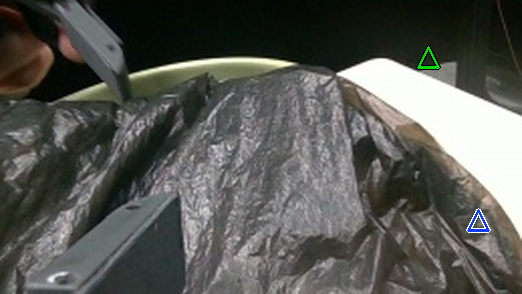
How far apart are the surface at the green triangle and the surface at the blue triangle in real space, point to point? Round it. 1.6 m.
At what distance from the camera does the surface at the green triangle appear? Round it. 1.6 m.
